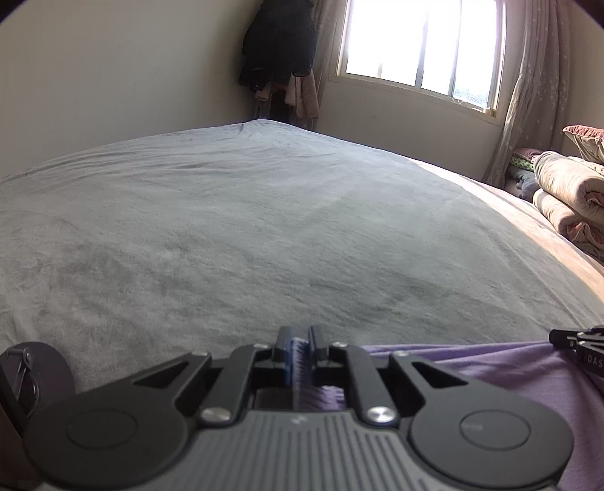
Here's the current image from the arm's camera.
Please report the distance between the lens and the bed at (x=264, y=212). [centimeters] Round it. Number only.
33
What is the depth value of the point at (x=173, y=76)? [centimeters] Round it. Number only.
129
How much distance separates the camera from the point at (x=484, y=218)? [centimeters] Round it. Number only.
50
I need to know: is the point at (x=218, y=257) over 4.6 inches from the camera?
yes
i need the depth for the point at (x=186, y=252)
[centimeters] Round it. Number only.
23
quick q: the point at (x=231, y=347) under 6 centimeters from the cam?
no
